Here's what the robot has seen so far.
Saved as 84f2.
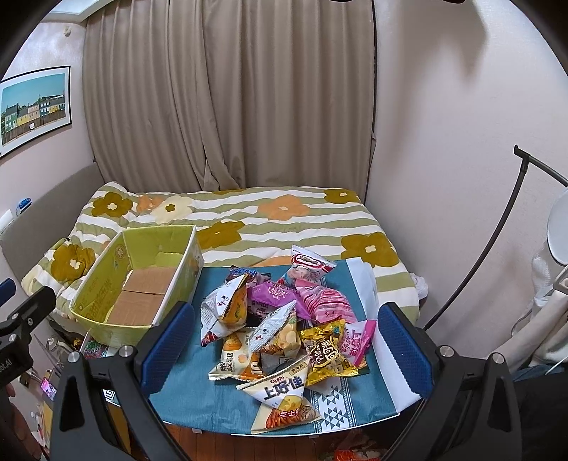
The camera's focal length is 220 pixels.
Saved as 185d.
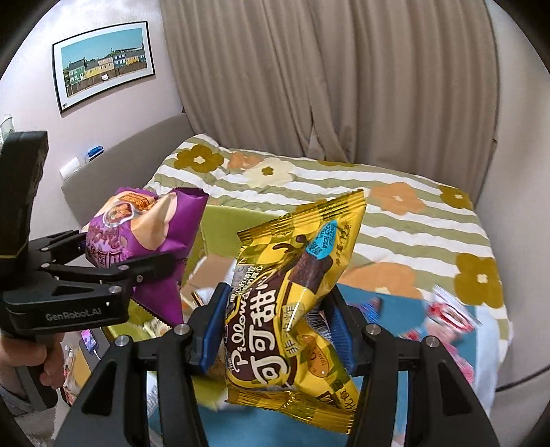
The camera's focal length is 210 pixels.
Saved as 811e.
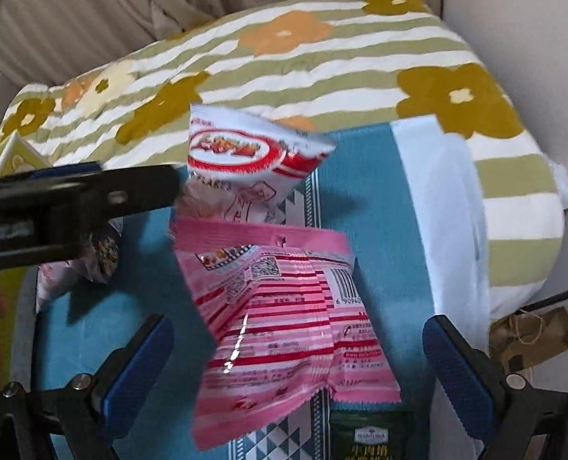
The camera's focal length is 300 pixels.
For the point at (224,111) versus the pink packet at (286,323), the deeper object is the point at (224,111).
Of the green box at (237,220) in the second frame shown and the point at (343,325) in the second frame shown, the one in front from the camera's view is the point at (343,325) in the second frame shown.
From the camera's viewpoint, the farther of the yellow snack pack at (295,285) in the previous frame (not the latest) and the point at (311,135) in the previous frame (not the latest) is the point at (311,135) in the previous frame (not the latest).
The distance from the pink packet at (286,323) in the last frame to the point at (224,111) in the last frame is 14.4 cm.
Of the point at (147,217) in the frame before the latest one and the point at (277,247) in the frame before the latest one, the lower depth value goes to the point at (277,247) in the frame before the latest one.
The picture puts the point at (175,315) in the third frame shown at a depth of 21.3 cm.
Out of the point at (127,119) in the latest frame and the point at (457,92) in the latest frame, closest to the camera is the point at (457,92) in the latest frame.
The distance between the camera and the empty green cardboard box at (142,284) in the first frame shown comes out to 49.2 cm.
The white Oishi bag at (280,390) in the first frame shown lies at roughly 25.0 cm from the camera.
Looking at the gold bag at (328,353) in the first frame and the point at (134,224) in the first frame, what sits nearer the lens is the gold bag at (328,353) in the first frame.
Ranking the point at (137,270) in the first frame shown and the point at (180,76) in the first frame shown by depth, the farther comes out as the point at (180,76) in the first frame shown.
